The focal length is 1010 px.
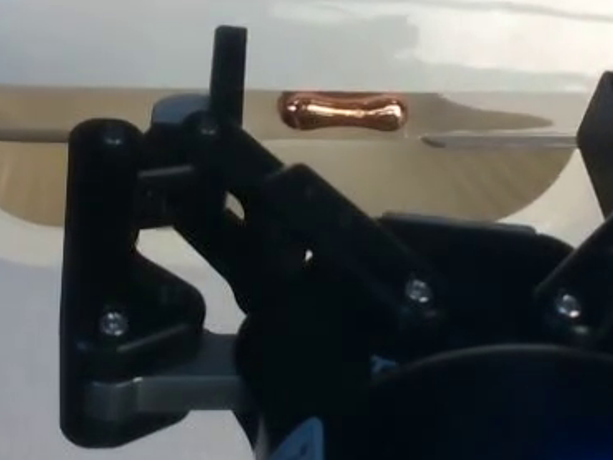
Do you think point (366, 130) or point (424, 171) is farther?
point (424, 171)

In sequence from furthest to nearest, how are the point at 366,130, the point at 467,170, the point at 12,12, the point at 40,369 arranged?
the point at 40,369
the point at 467,170
the point at 366,130
the point at 12,12

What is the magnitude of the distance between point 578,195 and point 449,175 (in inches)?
3.92

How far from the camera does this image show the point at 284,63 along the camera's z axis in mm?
341

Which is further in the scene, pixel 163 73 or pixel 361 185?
pixel 361 185

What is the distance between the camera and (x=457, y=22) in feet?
1.158

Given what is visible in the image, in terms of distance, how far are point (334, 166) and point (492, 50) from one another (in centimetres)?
27.0

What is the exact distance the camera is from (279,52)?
33.9cm

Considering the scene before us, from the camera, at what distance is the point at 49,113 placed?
33.1cm

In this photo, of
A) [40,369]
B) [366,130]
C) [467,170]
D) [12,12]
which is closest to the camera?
[12,12]

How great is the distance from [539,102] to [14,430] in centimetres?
45.0

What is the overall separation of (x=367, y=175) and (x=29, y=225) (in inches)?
8.99

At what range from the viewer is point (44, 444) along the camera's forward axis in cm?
68.1

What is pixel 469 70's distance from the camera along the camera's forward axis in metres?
0.358

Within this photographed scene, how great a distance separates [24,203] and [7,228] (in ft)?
0.090

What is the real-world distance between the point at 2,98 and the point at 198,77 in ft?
0.212

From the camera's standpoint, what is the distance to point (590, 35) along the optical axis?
0.365 m

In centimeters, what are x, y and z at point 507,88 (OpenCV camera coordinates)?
(7.2, -5.1, 36.5)

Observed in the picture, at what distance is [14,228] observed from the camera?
18.56 inches

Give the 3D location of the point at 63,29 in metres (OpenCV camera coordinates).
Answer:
(-0.079, -0.066, 0.326)

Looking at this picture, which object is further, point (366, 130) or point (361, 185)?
point (361, 185)

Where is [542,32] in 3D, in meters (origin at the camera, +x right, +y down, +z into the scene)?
(0.083, -0.070, 0.361)

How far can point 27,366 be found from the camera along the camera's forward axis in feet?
2.158
